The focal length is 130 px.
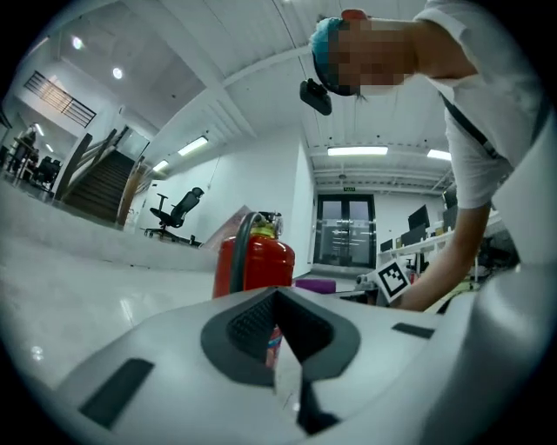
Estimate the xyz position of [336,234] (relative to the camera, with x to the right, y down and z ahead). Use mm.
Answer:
(1831, 361, 3814)

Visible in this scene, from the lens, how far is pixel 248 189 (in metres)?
2.099

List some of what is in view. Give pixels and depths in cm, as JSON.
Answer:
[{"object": "extinguisher", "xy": [254, 265], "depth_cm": 16.1}]

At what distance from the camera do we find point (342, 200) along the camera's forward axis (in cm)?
402.7

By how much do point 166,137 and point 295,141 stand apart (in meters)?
3.491

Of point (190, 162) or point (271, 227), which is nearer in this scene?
point (271, 227)

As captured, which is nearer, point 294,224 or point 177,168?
point 294,224

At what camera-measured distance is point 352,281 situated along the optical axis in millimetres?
2660

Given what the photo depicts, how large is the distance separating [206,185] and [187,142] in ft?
5.448

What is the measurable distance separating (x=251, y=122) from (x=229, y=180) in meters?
1.296

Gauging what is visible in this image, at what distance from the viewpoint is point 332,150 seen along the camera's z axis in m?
2.188

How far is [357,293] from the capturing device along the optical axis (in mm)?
196

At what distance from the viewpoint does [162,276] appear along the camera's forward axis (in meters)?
0.879

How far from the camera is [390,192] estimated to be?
334.8cm

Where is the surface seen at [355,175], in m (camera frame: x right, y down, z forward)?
(2.039, -1.231, 2.992)

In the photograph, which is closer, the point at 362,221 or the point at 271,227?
the point at 271,227

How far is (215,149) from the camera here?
3044 mm

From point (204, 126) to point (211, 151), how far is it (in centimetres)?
77.8
